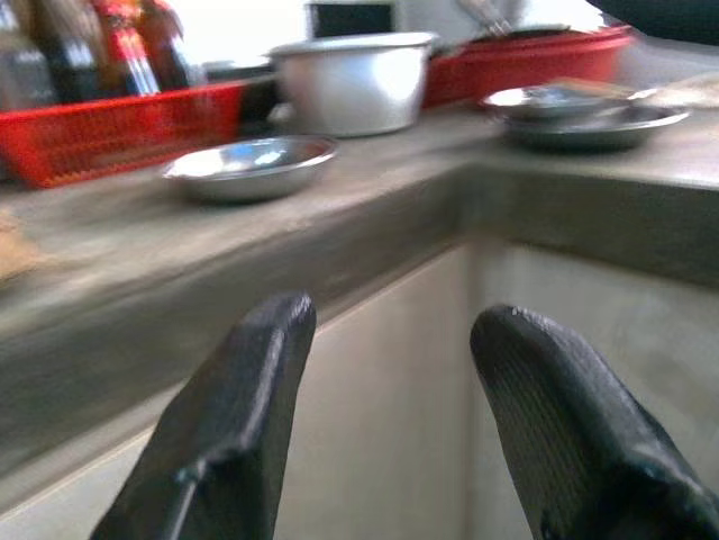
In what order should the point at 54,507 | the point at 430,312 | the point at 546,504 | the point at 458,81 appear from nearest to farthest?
the point at 546,504, the point at 54,507, the point at 430,312, the point at 458,81

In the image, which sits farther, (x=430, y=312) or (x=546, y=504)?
(x=430, y=312)

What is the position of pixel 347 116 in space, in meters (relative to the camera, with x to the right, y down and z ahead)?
(-0.023, -0.211, 0.622)

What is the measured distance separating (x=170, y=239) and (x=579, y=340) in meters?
0.32

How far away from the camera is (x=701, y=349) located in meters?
0.41

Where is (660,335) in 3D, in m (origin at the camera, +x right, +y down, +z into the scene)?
(0.273, 0.058, 0.425)

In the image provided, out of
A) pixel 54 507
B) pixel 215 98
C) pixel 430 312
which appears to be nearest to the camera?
pixel 54 507

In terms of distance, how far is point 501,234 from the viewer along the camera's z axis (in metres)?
0.48

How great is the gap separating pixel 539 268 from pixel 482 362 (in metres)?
0.42

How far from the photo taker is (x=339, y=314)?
15.44 inches

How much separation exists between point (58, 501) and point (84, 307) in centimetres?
11.7

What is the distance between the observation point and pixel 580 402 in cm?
6.4

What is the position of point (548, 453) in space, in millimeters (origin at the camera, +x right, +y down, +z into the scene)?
(27, 27, 69)

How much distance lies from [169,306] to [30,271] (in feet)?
0.34

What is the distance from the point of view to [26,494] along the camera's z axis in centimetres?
25.6

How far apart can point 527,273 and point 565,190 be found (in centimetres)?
11.7

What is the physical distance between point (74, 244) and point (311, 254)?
0.18m

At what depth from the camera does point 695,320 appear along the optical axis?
397mm

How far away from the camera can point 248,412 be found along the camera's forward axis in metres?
0.06

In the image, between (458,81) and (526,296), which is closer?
(526,296)

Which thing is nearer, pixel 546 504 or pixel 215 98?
pixel 546 504

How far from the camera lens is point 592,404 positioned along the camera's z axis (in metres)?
0.06

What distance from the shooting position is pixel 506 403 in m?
0.09
